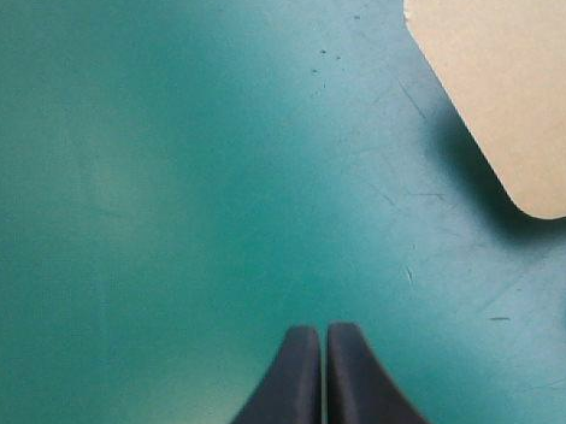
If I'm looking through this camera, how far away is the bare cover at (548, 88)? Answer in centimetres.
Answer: 22.5 centimetres
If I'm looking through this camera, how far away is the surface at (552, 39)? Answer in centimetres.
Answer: 21.6 centimetres
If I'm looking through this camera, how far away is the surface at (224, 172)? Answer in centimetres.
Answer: 37.1 centimetres
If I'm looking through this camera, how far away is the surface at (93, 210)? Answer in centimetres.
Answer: 38.9 centimetres
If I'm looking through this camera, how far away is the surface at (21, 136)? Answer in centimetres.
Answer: 41.6 centimetres
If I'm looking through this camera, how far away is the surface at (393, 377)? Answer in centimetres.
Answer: 31.8 centimetres
